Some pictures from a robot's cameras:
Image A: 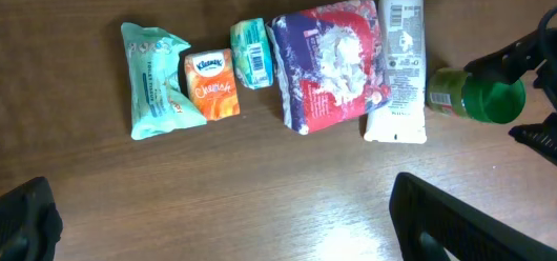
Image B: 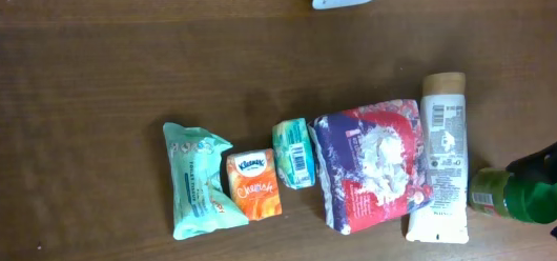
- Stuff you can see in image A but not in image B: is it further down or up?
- Down
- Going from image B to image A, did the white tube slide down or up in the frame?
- Up
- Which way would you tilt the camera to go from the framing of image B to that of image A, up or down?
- Down
